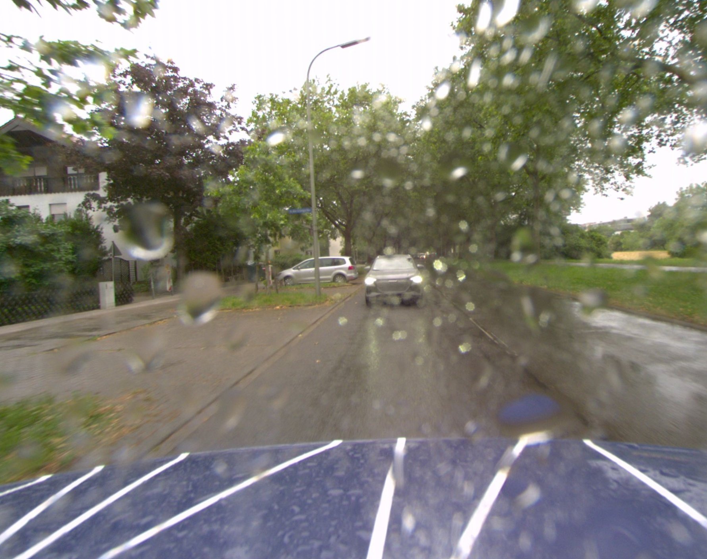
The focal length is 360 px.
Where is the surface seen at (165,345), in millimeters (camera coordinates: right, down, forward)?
(-3905, 1374, 8477)

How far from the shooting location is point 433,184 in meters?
35.7

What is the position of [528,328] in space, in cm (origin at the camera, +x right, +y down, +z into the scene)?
(393, 108, 765)

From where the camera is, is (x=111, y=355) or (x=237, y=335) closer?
(x=111, y=355)

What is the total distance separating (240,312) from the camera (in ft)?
40.6

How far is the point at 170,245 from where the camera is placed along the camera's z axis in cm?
1827

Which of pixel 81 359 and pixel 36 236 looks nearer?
pixel 81 359

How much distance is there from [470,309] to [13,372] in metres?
9.83

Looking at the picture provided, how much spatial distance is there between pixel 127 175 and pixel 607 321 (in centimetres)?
1967

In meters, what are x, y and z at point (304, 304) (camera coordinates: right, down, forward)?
(-1.48, 0.81, 12.35)

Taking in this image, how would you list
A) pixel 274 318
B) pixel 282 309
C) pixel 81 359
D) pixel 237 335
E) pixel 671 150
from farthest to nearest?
pixel 671 150 → pixel 282 309 → pixel 274 318 → pixel 237 335 → pixel 81 359

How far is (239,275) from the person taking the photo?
26343 mm

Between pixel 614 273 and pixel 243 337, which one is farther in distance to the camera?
pixel 614 273

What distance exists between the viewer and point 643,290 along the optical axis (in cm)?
1033

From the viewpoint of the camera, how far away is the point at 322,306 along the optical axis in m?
12.6

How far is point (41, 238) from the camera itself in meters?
13.6

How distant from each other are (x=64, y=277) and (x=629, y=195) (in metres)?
30.7

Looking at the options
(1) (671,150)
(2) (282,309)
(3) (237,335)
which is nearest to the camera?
(3) (237,335)

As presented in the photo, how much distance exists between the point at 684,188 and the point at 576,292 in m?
77.7

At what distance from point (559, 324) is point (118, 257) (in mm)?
24623

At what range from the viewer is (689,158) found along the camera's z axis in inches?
516

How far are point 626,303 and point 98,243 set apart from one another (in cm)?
2440

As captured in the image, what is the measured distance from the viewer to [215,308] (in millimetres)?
12777
